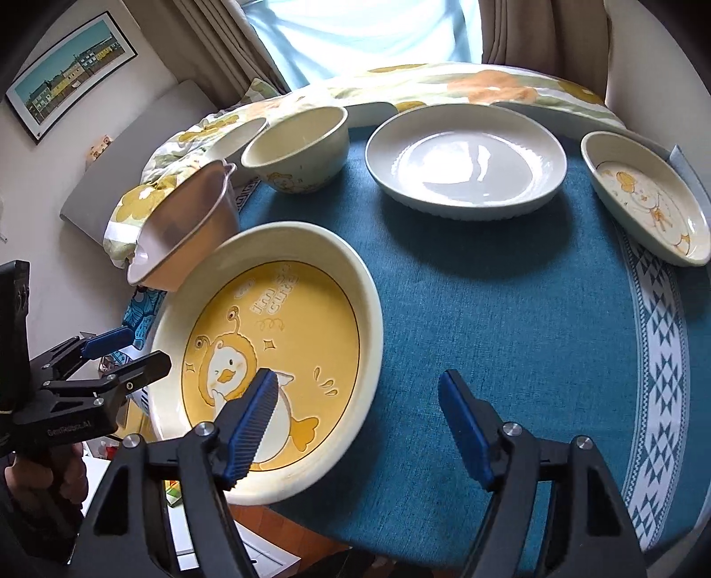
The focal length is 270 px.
Question: Am I right that the spot at x=372, y=161 is closer to the camera than the spot at x=523, y=220, or not? (Y/N)
Answer: N

Question: what depth is the spot at x=557, y=483 at
(in inches) No need to be exact.
Answer: around 2 inches

Question: Looking at this photo, what's the depth of the spot at x=238, y=450 in inches? No need to be exact.
Answer: around 3 inches

Question: How big is the depth gap between the spot at x=269, y=148 and the worktop near x=489, y=311 in inches? No need to be exact.
Answer: around 4 inches

Question: Find which of the spot at x=466, y=477 and the spot at x=133, y=297 lies farther from the camera.
Answer: the spot at x=133, y=297

Question: Find the real distance, not the image one, between the spot at x=269, y=148 and the worktop near x=489, y=311. (in inches) No need to be exact.
Answer: around 10 inches

